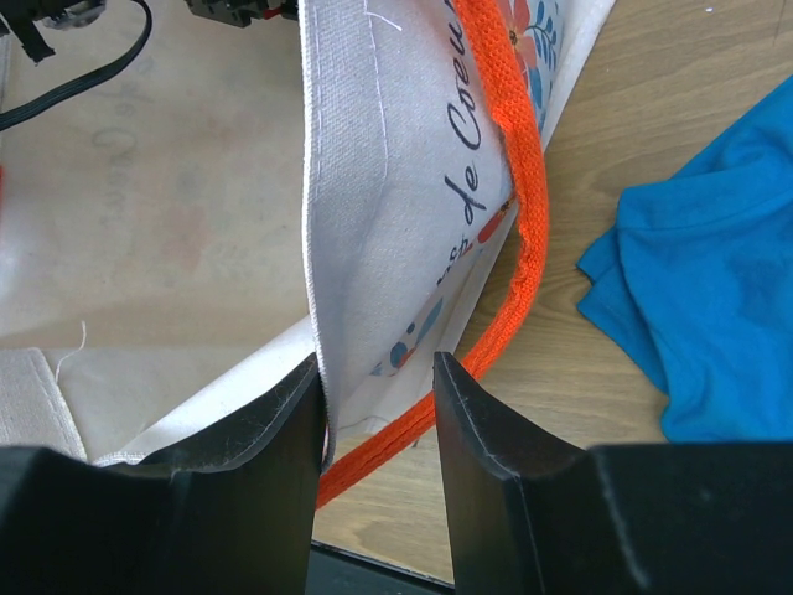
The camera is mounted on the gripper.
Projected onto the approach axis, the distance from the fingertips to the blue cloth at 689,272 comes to 91 mm.
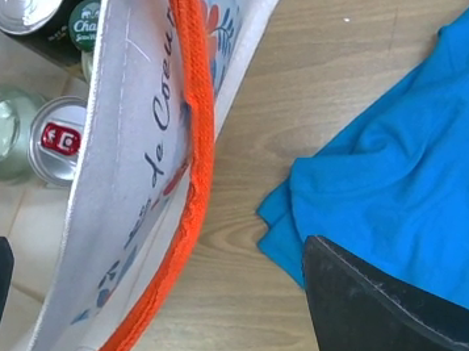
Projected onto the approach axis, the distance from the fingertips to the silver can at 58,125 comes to 130 mm.
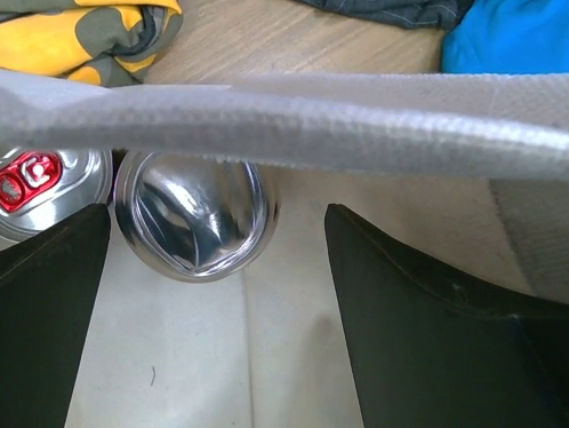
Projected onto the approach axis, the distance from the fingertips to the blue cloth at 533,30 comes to 174 mm.
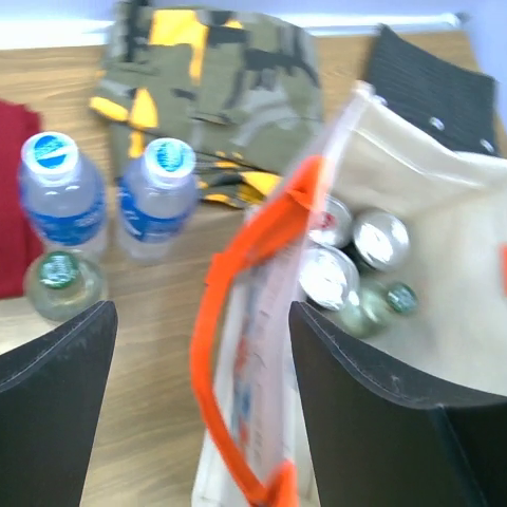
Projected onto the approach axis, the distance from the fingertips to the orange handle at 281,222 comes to 120 mm.
